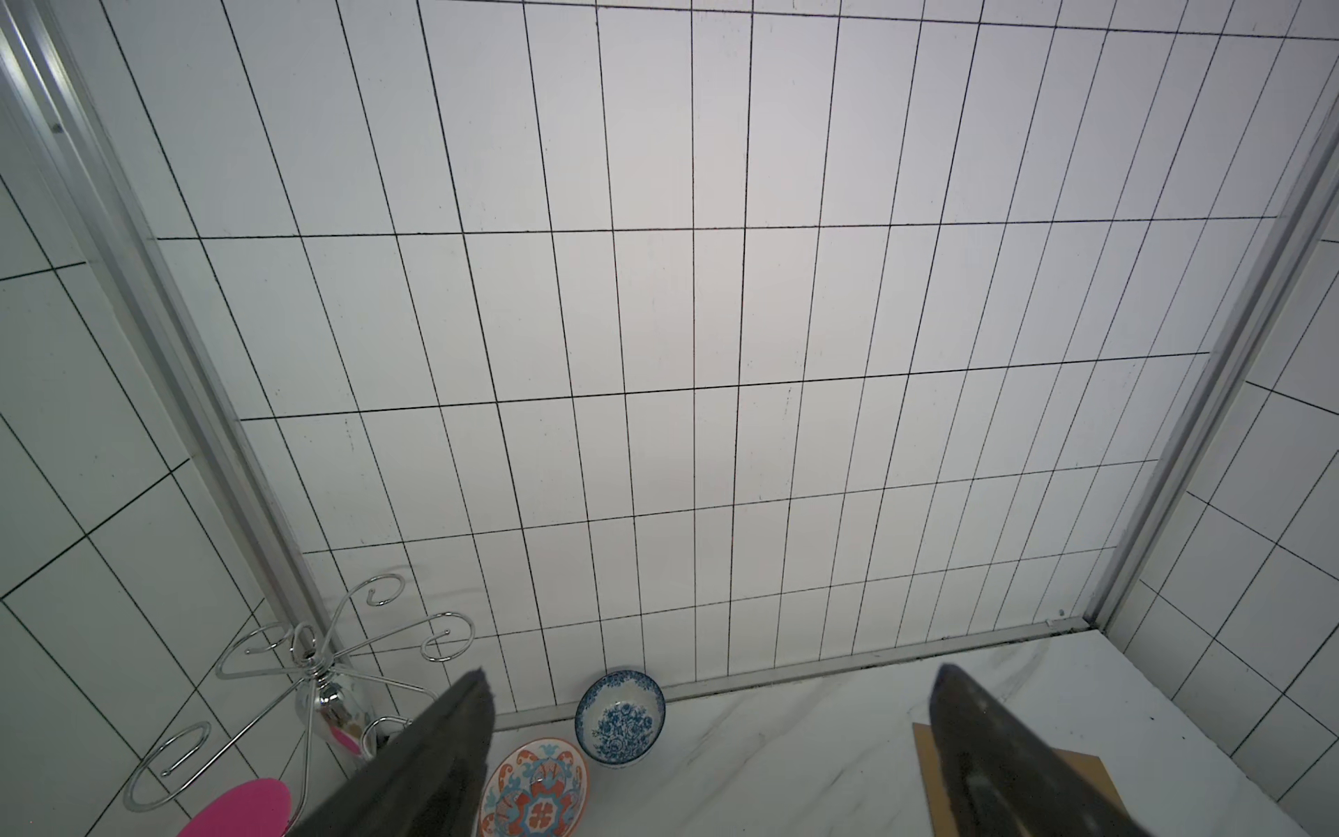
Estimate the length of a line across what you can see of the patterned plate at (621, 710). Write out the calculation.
True size: about 11.0 cm
Opposite edges: (585, 694), (655, 740)
Size in pixels = sqrt((655 - 585)^2 + (740 - 694)^2) = 84 px
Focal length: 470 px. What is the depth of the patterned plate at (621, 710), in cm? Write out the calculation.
Depth = focal length * true size / size in pixels = 470 * 11.0 / 84 = 61.5 cm
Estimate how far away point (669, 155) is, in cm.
42.0
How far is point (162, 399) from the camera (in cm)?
41.2
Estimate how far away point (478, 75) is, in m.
0.372
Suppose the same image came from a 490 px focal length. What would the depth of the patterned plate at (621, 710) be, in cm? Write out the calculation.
Depth = focal length * true size / size in pixels = 490 * 11.0 / 84 = 64.2 cm
